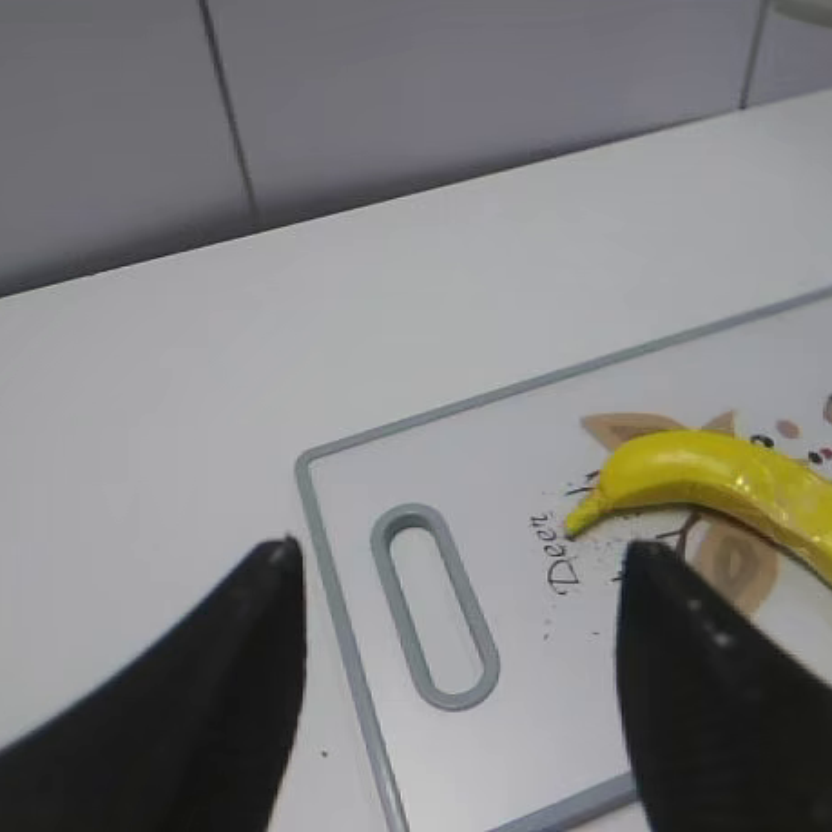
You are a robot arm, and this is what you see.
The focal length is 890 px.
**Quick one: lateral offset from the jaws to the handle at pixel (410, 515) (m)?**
left 0.022

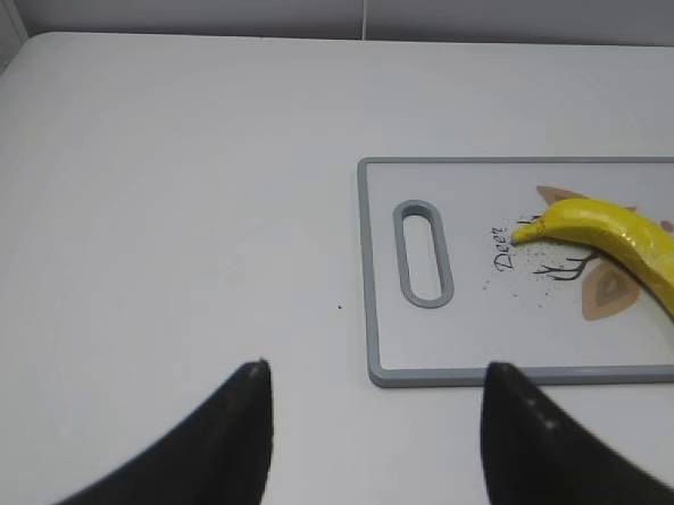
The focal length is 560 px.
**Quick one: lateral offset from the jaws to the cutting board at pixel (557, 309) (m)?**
right 0.136

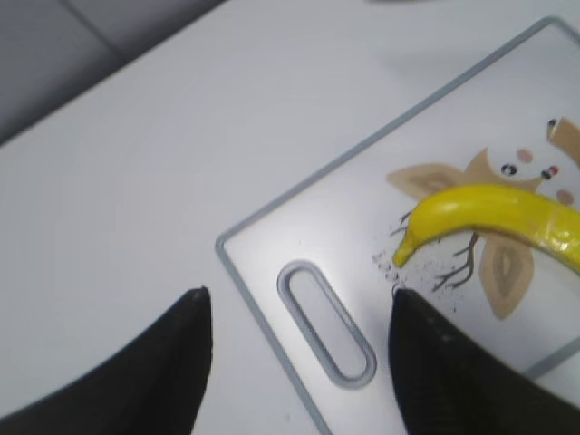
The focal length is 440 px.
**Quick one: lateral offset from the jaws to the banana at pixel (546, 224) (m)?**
right 0.174

